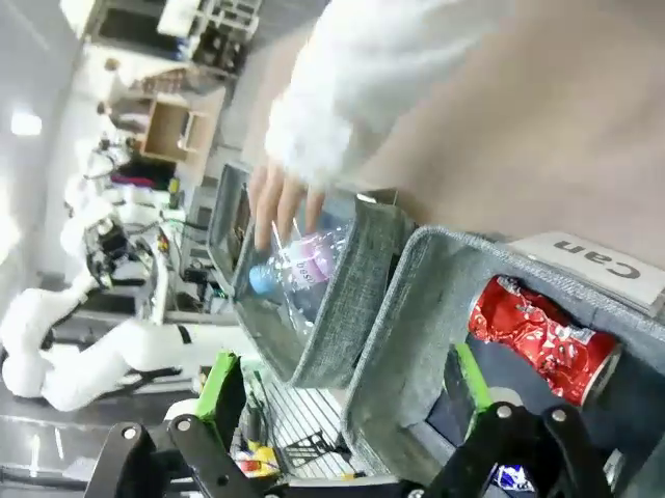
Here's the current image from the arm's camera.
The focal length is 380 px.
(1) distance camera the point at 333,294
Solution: 356 mm.
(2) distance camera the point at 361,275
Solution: 361 mm.
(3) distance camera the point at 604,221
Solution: 237 mm.
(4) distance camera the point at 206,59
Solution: 4338 mm.
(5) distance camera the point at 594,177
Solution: 245 mm.
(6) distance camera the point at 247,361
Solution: 1017 mm.
